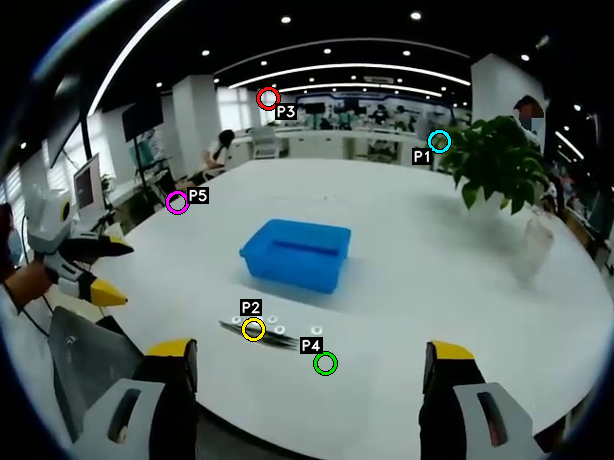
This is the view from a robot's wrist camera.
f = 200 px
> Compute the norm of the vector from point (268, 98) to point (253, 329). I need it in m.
About 7.124 meters, straight-line.
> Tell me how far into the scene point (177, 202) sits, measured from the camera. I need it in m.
0.728 meters or so.
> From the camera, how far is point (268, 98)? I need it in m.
Estimated at 5.277 meters.
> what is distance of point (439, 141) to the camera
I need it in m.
It's roughly 0.465 meters from the lens.
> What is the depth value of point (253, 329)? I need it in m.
Looks like 0.263 meters.
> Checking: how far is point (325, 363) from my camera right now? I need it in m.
Maybe 0.218 meters.
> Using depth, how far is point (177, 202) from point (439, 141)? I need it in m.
I get 1.012 meters.
